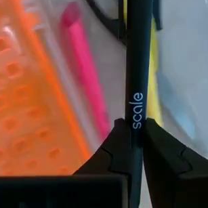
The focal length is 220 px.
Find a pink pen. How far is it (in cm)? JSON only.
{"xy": [84, 72], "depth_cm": 14.0}
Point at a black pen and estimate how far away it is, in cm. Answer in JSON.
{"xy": [139, 45], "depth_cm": 8.5}
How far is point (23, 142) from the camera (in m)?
0.14
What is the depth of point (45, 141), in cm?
14.3
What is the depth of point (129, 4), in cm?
8.2
